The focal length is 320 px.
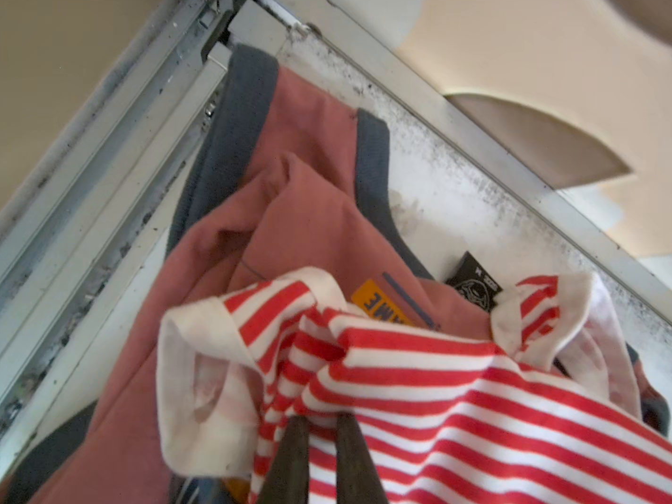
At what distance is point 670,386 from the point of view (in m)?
0.215

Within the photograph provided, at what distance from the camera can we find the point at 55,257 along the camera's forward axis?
153 millimetres

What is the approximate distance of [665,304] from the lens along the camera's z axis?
0.800 ft

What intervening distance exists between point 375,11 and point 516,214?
0.435ft

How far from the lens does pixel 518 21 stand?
148 mm

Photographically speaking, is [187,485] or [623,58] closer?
[187,485]

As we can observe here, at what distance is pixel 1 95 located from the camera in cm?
11.8

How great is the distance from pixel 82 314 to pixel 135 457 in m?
0.080

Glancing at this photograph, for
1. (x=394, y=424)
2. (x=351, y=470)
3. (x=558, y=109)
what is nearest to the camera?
(x=351, y=470)

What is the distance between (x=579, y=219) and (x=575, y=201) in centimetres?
1.3

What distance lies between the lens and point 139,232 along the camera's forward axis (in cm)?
14.4

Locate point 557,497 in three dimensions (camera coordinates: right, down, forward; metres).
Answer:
(0.076, 0.079, 0.111)

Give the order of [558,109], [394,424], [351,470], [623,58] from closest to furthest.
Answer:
[351,470]
[394,424]
[623,58]
[558,109]

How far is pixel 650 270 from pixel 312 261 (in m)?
0.270

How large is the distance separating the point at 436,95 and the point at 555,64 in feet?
0.201

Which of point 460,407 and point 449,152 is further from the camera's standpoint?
point 449,152

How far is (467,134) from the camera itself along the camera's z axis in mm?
203

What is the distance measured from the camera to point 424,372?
9.4 cm

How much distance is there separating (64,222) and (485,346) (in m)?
0.200

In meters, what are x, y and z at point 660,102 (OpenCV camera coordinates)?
(0.145, -0.063, 0.148)

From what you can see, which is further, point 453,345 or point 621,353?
point 621,353

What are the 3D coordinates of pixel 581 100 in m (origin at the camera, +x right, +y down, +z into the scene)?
(0.123, -0.071, 0.164)

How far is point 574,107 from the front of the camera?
16.8cm
